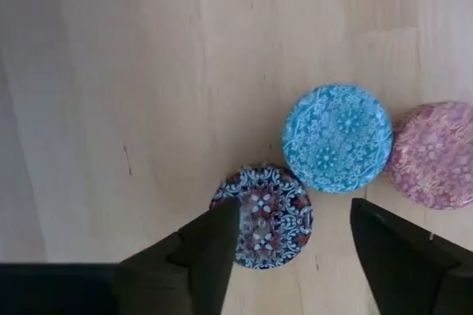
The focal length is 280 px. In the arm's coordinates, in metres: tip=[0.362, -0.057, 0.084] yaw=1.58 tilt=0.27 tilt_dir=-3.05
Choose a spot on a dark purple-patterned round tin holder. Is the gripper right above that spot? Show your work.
Dark purple-patterned round tin holder: at (263, 215)
Going straight down, the gripper lands at: (288, 188)
Error right in the picture ≈ -0.014 m
Error up in the picture ≈ -0.015 m
Picture right, in the arm's axes = (cos(yaw), sin(yaw)) = (cos(1.58), sin(1.58)) = (-0.009, 1.000)
Picture up, in the arm's axes = (-sin(yaw), cos(yaw)) = (-1.000, -0.009)
Move = error right × picture right + error up × picture up = -0.014 × (-0.009, 1.000) + (-0.015) × (-1.000, -0.009) = (0.015, -0.014) m
New position = tip + move = (0.362, -0.057) + (0.015, -0.014) = (0.377, -0.071) m
Length of the move = √(0.015² + (-0.014)²) = 0.021 m
Lined up (within 0.02 m)? 0.021 ≥ 0.02, so no
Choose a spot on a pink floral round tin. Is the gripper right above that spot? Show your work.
Pink floral round tin: at (446, 153)
Going straight down, the gripper lands at: (288, 188)
Error right in the picture ≈ 0.087 m
Error up in the picture ≈ 0.019 m
Picture right, in the arm's axes = (cos(yaw), sin(yaw)) = (cos(1.58), sin(1.58)) = (-0.009, 1.000)
Picture up, in the arm's axes = (-sin(yaw), cos(yaw)) = (-1.000, -0.009)
Move = error right × picture right + error up × picture up = 0.087 × (-0.009, 1.000) + 0.019 × (-1.000, -0.009) = (-0.020, 0.087) m
New position = tip + move = (0.362, -0.057) + (-0.020, 0.087) = (0.342, 0.030) m
Length of the move = √((-0.020)² + 0.087²) = 0.089 m
Lined up (within 0.02 m)? 0.089 ≥ 0.02, so no
